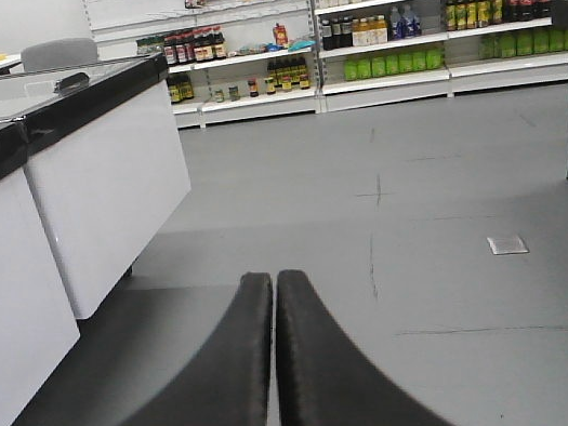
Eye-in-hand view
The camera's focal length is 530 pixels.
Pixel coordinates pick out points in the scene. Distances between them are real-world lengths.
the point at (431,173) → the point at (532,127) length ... 2.6 ft
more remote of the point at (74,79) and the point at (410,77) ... the point at (410,77)
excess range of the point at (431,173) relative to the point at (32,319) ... 4.9 ft
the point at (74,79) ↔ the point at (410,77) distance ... 9.4 ft
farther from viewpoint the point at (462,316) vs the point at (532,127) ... the point at (532,127)
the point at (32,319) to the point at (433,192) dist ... 5.8 ft
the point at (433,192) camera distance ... 7.9 ft
